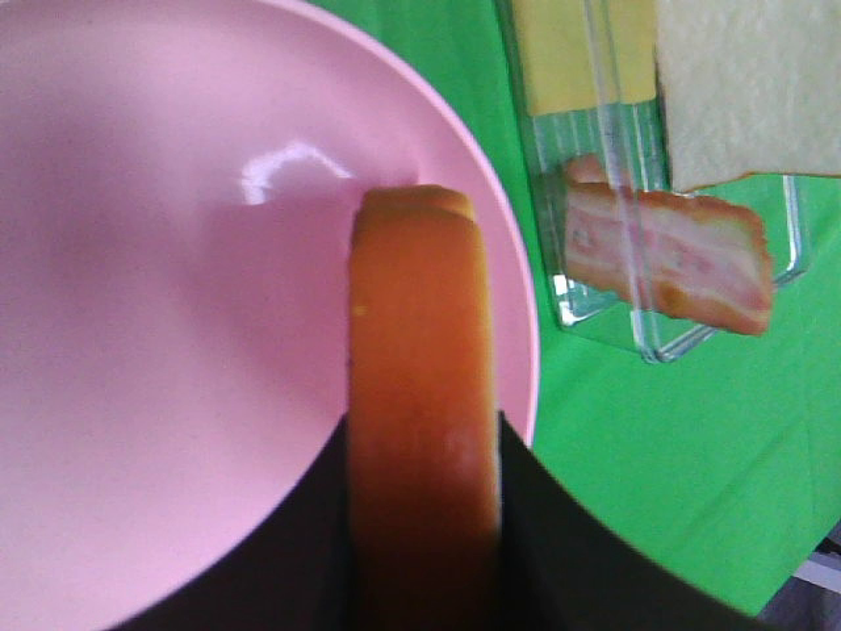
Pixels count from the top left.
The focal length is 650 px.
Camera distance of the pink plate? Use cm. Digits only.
17.4

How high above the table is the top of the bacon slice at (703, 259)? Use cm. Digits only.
9.2

